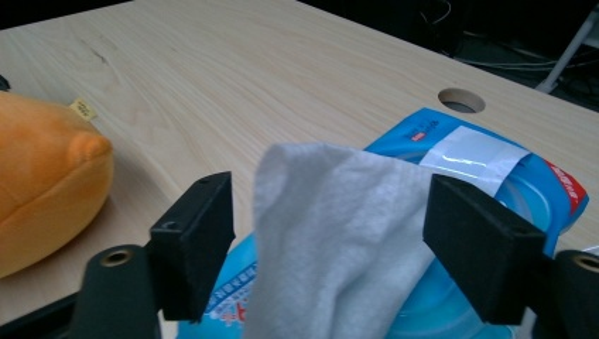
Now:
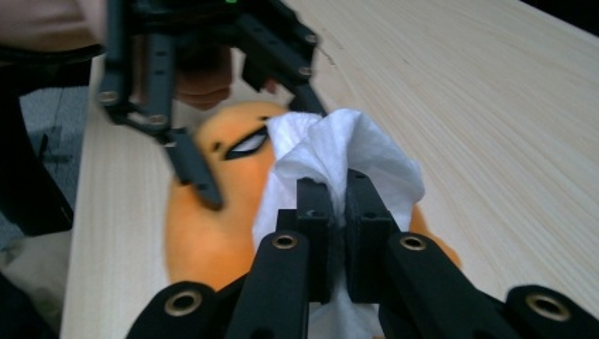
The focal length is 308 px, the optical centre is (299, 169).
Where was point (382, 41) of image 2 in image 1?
[155, 38]
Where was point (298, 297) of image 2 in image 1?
on the gripper
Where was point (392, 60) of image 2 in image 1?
[161, 50]
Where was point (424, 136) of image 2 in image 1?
[176, 99]
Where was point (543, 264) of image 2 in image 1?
[248, 160]
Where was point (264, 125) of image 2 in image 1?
out of view
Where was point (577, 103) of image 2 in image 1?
[299, 55]
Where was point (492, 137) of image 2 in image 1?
[231, 89]
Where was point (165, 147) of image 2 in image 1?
moved
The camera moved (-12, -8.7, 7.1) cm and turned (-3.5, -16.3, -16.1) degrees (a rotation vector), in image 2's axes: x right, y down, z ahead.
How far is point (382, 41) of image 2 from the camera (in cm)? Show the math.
Match in image 1: (155, 38)
Lens distortion: small
Without the rotation = (155, 38) rotated by (3.5, 16.3, 16.1) degrees = (289, 3)
Shift in x = 289 − 382 = -93 px
Pixels from centre = 289 − 299 = -10 px
Depth = (focal length × move right − pixels from centre × move ahead) ÷ shift = (308 × (-12) − (-10) × 7.1) ÷ (-93) = (-3696 − (-71)) ÷ (-93) = -3625 ÷ (-93) = 39.0 cm
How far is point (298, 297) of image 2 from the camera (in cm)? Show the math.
Match in image 1: it moves with the camera, so can't triangulate
Depth by eye ≈ 5.2 cm
